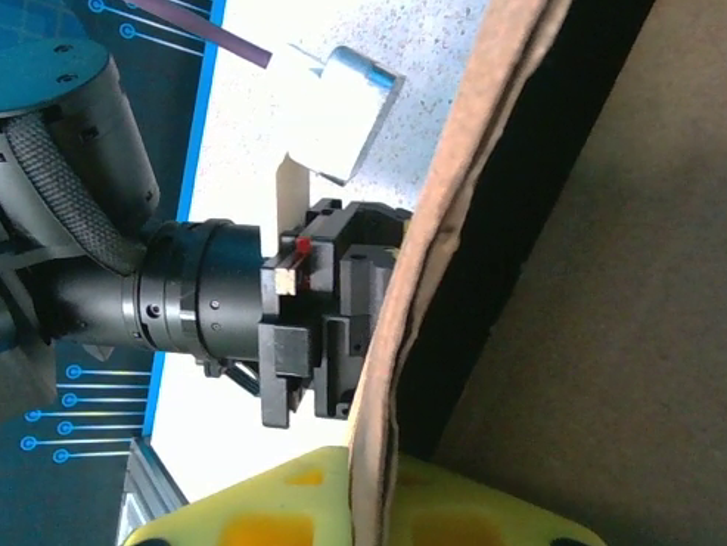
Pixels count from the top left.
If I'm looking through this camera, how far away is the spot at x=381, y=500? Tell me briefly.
Around 6.1 centimeters.
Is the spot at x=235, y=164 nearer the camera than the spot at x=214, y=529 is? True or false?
false
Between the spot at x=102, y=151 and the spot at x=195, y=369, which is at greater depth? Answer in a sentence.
I think the spot at x=195, y=369.
